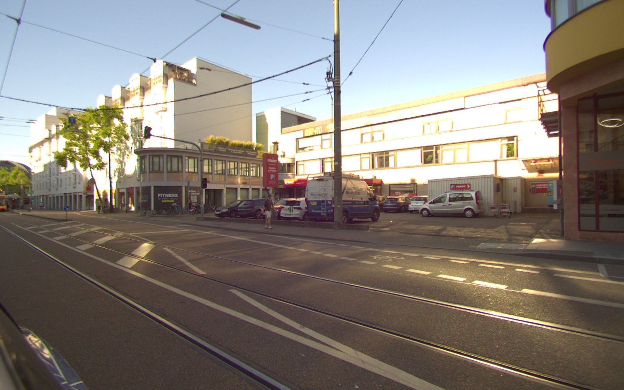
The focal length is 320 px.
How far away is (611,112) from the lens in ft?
44.6

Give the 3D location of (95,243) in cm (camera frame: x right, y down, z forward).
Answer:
(-551, 126, 843)

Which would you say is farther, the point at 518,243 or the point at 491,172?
the point at 491,172

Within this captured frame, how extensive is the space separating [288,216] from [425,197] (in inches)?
449

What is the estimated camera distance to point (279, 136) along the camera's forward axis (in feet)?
148

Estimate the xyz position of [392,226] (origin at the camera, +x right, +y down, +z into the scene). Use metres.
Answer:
(3.21, 1.19, 12.18)

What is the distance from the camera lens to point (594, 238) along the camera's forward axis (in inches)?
317

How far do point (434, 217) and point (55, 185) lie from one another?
84.5 m

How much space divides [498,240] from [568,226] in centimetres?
417

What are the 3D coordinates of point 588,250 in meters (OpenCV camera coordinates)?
(6.13, 1.19, 7.07)

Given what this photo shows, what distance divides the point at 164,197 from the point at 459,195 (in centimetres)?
2597

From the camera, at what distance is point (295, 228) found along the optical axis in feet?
39.6

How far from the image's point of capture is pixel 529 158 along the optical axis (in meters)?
26.6

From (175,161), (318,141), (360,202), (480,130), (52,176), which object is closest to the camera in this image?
(360,202)

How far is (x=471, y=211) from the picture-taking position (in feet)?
55.8

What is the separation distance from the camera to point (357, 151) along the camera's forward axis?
37.7 meters

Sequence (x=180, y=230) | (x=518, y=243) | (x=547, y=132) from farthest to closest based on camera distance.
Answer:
(x=547, y=132), (x=180, y=230), (x=518, y=243)

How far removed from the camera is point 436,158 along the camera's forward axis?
1233 inches

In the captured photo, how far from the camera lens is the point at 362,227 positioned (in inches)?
486

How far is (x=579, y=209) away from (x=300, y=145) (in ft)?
112

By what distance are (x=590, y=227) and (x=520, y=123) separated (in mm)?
20648

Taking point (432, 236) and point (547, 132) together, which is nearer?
point (432, 236)

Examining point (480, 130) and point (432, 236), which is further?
point (480, 130)
